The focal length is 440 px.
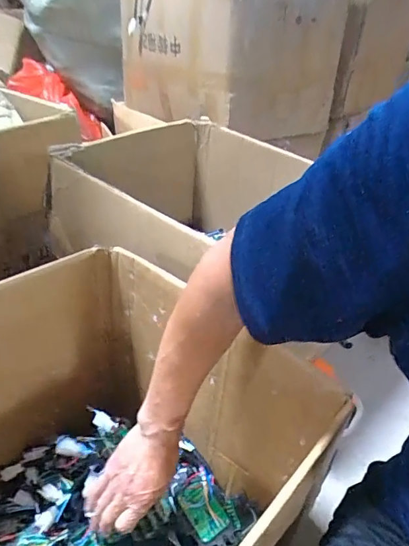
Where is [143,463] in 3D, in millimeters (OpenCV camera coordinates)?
(-79, 245, 549)

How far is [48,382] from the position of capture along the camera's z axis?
698 mm

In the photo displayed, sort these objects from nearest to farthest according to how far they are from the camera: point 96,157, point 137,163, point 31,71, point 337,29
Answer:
point 96,157 → point 137,163 → point 337,29 → point 31,71

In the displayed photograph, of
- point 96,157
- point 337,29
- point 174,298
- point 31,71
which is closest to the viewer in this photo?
point 174,298

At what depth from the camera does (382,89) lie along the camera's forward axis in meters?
1.65

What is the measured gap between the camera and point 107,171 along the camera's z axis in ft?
3.64

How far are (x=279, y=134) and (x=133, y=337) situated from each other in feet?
2.84

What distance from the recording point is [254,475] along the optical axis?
24.85 inches

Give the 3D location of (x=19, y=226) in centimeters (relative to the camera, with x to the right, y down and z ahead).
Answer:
(-48.5, -12.0, 118.1)

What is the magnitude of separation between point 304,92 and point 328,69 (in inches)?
4.03

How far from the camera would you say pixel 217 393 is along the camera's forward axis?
62.0 centimetres

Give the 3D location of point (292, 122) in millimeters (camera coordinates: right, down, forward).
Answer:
(267, -453, 1346)

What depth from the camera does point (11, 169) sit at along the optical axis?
3.527ft

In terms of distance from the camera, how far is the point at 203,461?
0.70 m

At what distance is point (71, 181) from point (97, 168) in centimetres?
22.5

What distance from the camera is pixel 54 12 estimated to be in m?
1.44

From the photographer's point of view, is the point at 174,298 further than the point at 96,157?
No

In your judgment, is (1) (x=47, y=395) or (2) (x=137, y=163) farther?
(2) (x=137, y=163)

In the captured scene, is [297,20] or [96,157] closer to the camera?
[96,157]

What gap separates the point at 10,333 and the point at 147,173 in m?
0.70

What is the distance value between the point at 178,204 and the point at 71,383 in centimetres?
77.4

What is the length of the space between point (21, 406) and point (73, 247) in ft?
1.43

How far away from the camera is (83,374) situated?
73.1cm
